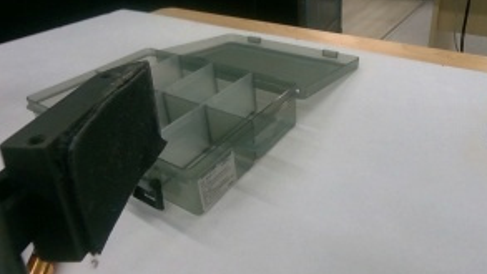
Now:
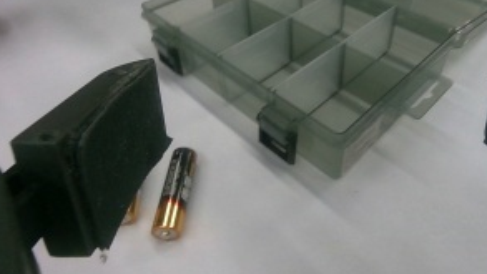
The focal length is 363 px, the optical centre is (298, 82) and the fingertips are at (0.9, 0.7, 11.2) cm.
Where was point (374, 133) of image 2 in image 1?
[231, 172]
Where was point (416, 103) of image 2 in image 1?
[274, 146]
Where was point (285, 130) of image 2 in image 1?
[148, 178]
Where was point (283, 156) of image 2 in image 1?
[153, 204]
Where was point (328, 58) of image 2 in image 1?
[191, 119]
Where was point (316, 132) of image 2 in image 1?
[175, 174]
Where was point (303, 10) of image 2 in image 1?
[175, 85]
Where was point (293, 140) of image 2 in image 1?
[157, 186]
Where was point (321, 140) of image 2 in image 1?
[182, 182]
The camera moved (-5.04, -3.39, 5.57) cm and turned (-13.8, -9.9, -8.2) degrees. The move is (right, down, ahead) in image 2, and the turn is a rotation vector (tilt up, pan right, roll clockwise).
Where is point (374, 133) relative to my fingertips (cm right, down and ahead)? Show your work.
In image 1: (231, 172)
Lens distortion: small
Corrected for the turn = (231, 172) rotated by (13.8, 9.9, 8.2) degrees = (290, 77)
Shift in x = 290 - 374 = -84 px
Pixels from centre = 290 - 298 = -8 px
Depth = (focal length * move right - pixels from centre * move ahead) / shift = (363 * (-5.04) - (-8) * 5.57) / (-84) = (-1829.52 - (-44.56)) / (-84) = -1784.96 / (-84) = 21.2 cm
Right of the camera = (x - centre x) * depth / focal length = (374 - 298) * 21.2 / 363 = 4.4 cm
Down from the camera = (y - centre y) * depth / focal length = (133 - 82) * 21.2 / 363 = 3.0 cm
Offset = (right, down, depth) - fingertips = (4.4, 3.0, 21.2) - (0.9, 0.7, 11.2) = (3.5, 2.3, 10.0) cm
Is that point where the fingertips would close? no
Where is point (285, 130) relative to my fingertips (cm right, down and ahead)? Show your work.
In image 1: (148, 178)
Lens distortion: small
Corrected for the turn = (148, 178) rotated by (13.8, 9.9, 8.2) degrees = (215, 70)
Shift in x = 215 - 285 = -70 px
Pixels from centre = 215 - 298 = -83 px
Depth = (focal length * move right - pixels from centre * move ahead) / shift = (363 * (-5.04) - (-83) * 5.57) / (-70) = (-1829.52 - (-462.31)) / (-70) = -1367.21 / (-70) = 19.5 cm
Right of the camera = (x - centre x) * depth / focal length = (285 - 298) * 19.5 / 363 = -0.7 cm
Down from the camera = (y - centre y) * depth / focal length = (130 - 82) * 19.5 / 363 = 2.6 cm
Offset = (right, down, depth) - fingertips = (-0.7, 2.6, 19.5) - (0.9, 0.7, 11.2) = (-1.6, 1.9, 8.3) cm
Is that point where the fingertips would close? no
